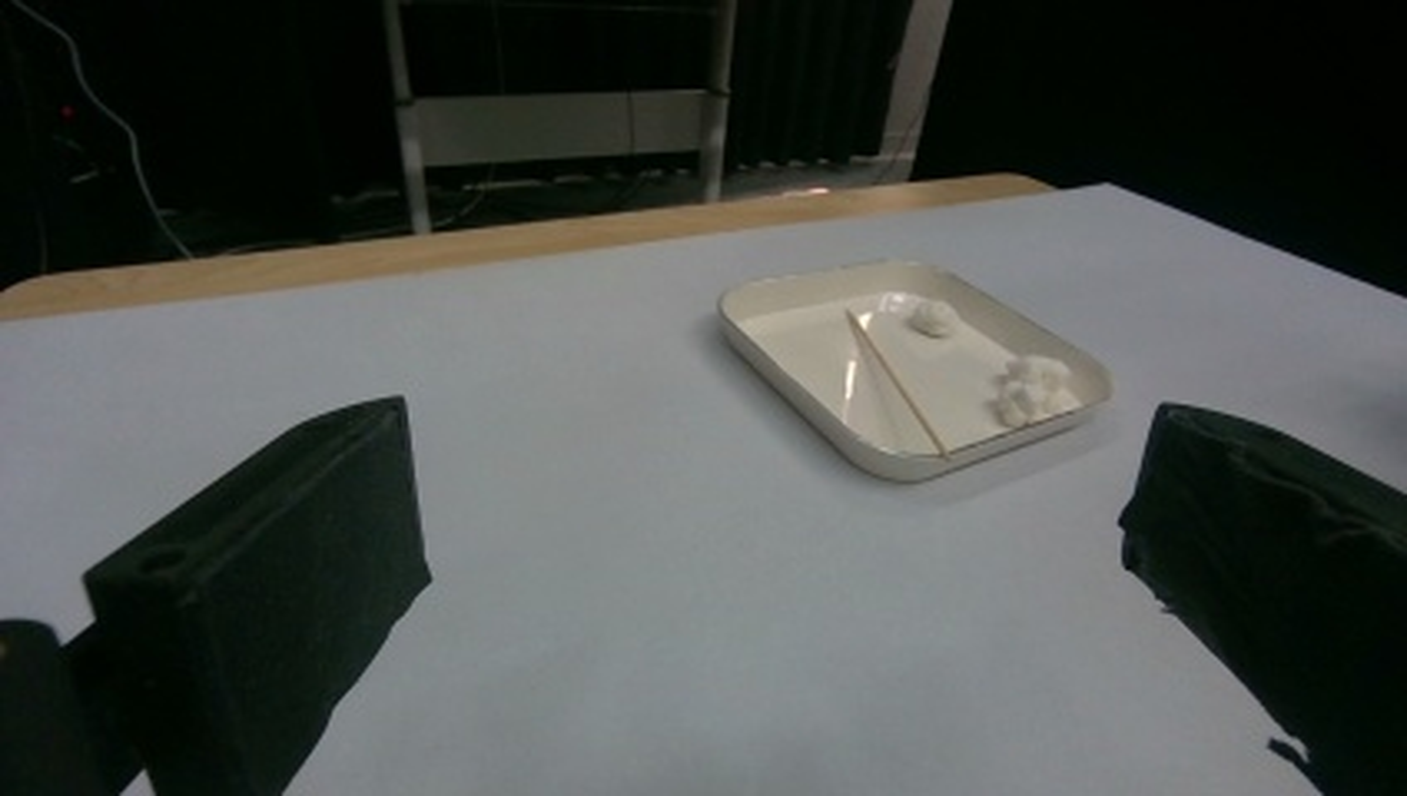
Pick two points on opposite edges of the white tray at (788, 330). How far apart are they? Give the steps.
Actual size ≈ 15.6 cm
Opposite edges: (758, 282), (1029, 443)
Size in pixels = √((1029 − 758)² + (443 − 282)²) = 315 px
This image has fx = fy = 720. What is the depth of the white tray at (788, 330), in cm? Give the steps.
Depth = focal length × actual size ÷ size in pixels = 720 × 15.6 ÷ 315 = 35.7 cm
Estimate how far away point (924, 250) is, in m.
0.49
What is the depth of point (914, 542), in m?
0.26
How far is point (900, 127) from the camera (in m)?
2.74
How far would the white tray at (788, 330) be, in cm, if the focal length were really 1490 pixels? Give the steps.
Depth = focal length × actual size ÷ size in pixels = 1490 × 15.6 ÷ 315 = 73.8 cm
